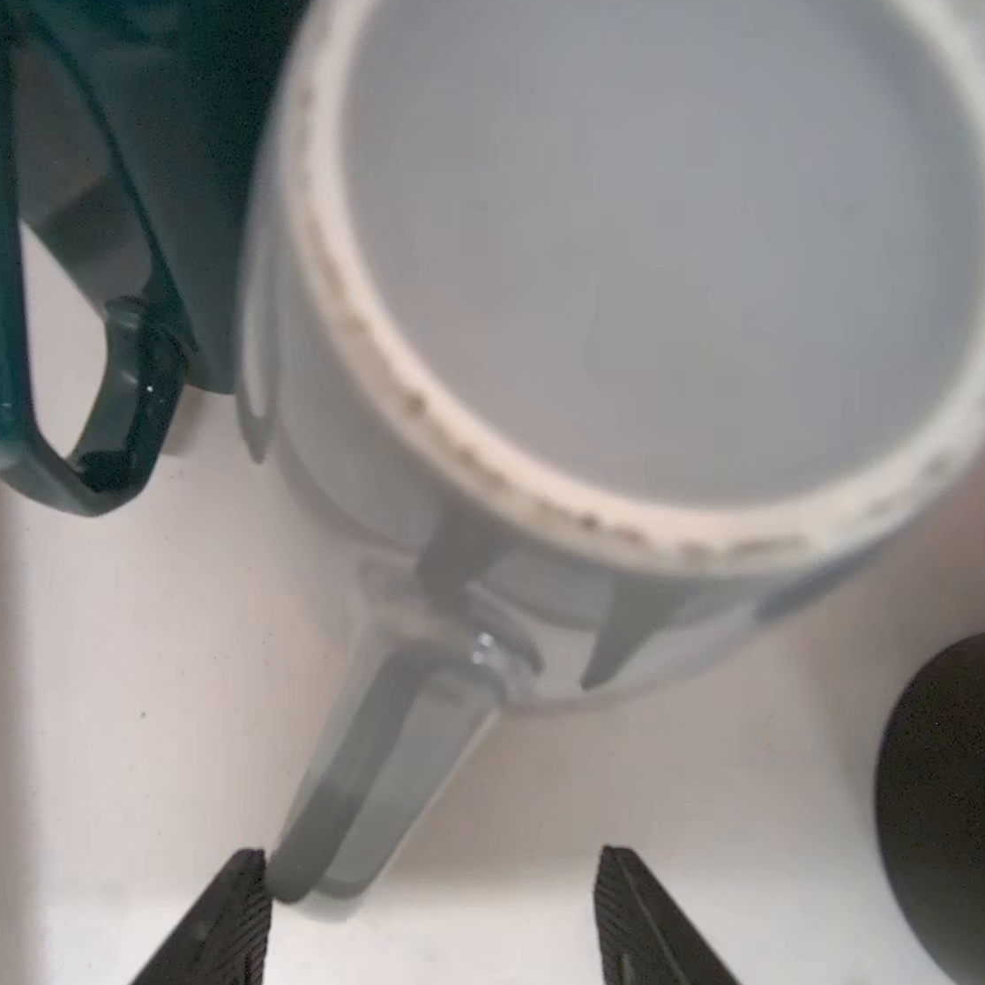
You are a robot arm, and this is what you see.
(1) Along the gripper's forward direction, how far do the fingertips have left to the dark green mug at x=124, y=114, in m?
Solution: 0.023 m.
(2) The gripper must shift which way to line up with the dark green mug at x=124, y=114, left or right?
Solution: Left.
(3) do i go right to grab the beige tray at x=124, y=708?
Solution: Nope.
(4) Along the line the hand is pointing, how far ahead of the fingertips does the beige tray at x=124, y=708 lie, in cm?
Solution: 4.1 cm.
